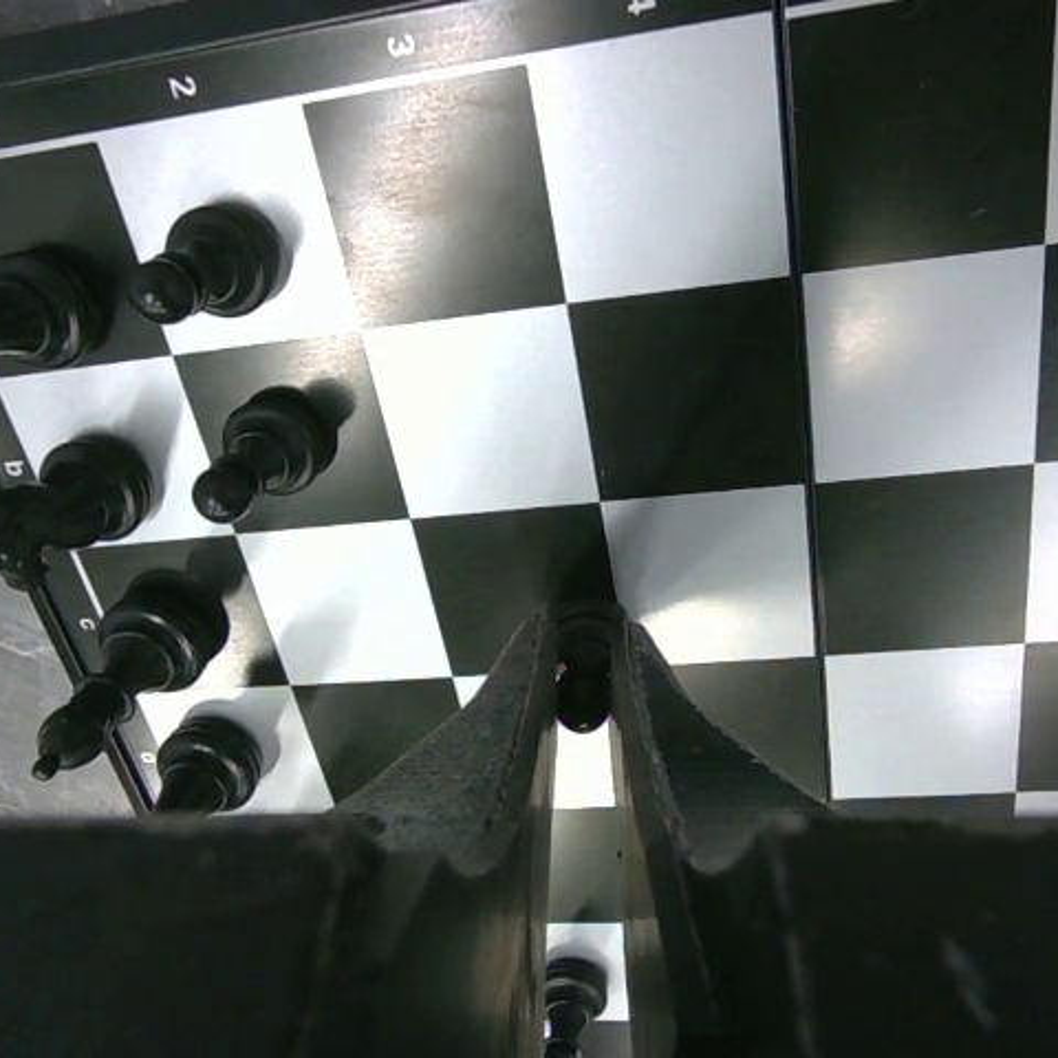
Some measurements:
[INFO] grip width for the small black pawn @ x=278, y=430: 1.5 centimetres.
[INFO] the black-and-white checked chessboard z-depth: 13.3 centimetres.
